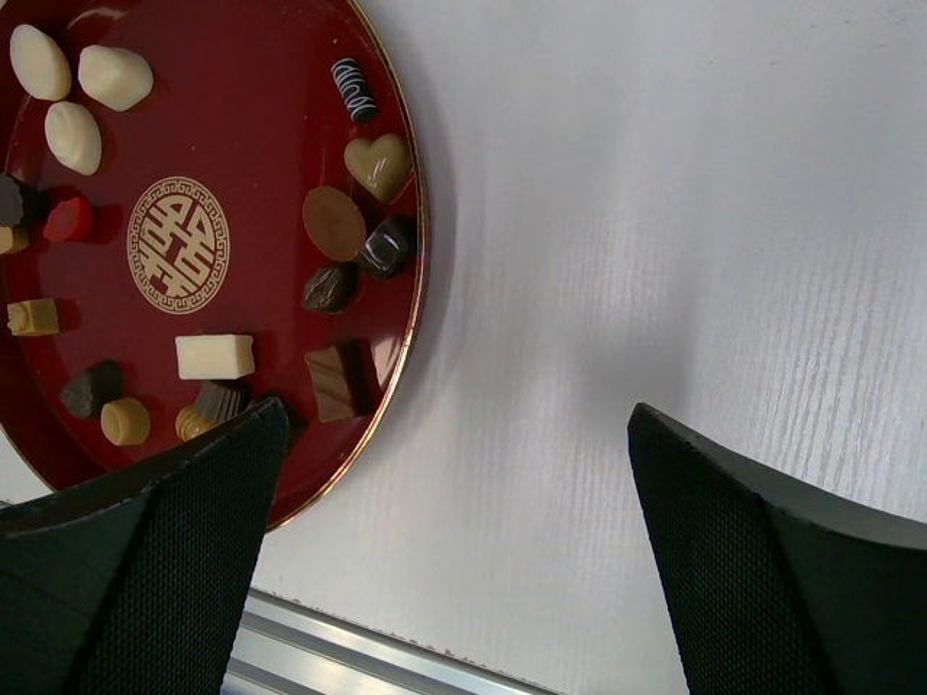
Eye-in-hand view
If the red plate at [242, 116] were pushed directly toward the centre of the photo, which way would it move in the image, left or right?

right

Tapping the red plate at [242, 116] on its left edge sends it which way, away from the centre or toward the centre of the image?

toward the centre

